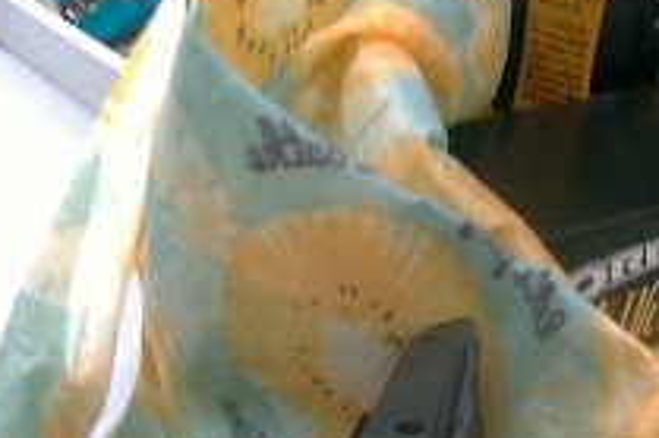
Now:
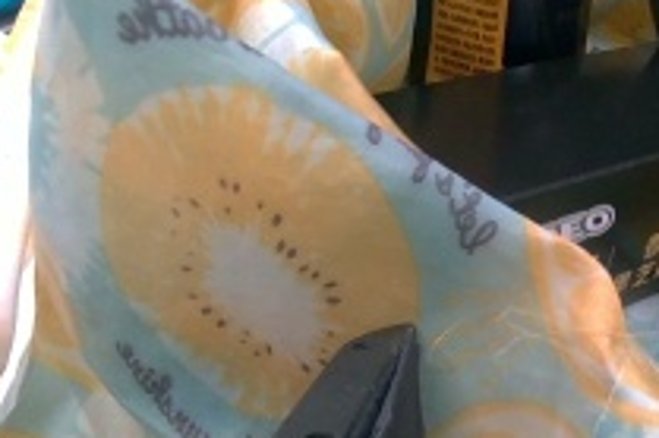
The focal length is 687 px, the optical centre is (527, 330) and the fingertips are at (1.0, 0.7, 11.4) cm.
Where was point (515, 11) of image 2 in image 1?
[604, 39]
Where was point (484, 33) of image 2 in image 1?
[573, 60]
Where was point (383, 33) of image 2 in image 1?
[475, 81]
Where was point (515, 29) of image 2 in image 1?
[603, 57]
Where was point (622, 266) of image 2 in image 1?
out of view
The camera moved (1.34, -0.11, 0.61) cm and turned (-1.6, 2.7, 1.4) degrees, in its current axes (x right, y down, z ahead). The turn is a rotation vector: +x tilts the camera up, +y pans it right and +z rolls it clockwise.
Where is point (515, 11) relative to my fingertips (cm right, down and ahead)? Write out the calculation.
In image 1: (604, 39)
Lens distortion: small
Corrected for the turn = (604, 39) rotated by (1.6, -2.7, -1.4) degrees = (565, 16)
Parallax in x = 565 - 515 = 50 px
Pixels from centre = 565 - 527 = 38 px
Depth = (focal length × move right - pixels from centre × move ahead) / parallax = (687 × 1.34 - 38 × 0.61) / 50 = (920.58 - 23.18) / 50 = 897.4 / 50 = 17.9 cm
Right of the camera = (x - centre x) × depth / focal length = (515 - 527) × 17.9 / 687 = -0.3 cm
Down from the camera = (y - centre y) × depth / focal length = (11 - 330) × 17.9 / 687 = -8.3 cm
Offset = (right, down, depth) - fingertips = (-0.3, -8.3, 17.9) - (1.0, 0.7, 11.4) = (-1.3, -9.0, 6.5) cm
Between the fingers? no
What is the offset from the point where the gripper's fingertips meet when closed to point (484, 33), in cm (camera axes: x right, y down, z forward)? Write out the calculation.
In image 1: (573, 60)
Lens distortion: small
Corrected for the turn = (573, 60) rotated by (1.6, -2.7, -1.4) degrees = (534, 37)
Parallax in x = 534 - 484 = 50 px
Pixels from centre = 534 - 527 = 7 px
Depth = (focal length × move right - pixels from centre × move ahead) / parallax = (687 × 1.34 - 7 × 0.61) / 50 = (920.58 - 4.27) / 50 = 916.31 / 50 = 18.3 cm
Right of the camera = (x - centre x) × depth / focal length = (484 - 527) × 18.3 / 687 = -1.1 cm
Down from the camera = (y - centre y) × depth / focal length = (33 - 330) × 18.3 / 687 = -7.9 cm
Offset = (right, down, depth) - fingertips = (-1.1, -7.9, 18.3) - (1.0, 0.7, 11.4) = (-2.1, -8.6, 6.9) cm
Between the fingers? no
